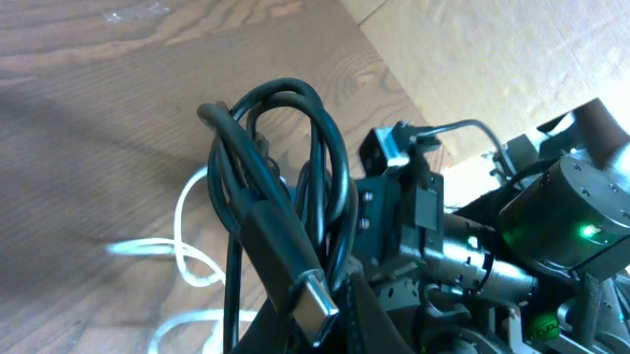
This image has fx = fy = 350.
depth reading for the silver USB connector at pixel (318, 294) = 2.7 inches
distance the silver USB connector at pixel (318, 294) to pixel (572, 46) = 31.5 inches
pixel (578, 245) vs pixel (567, 75) nearer camera = Pixel (578, 245)
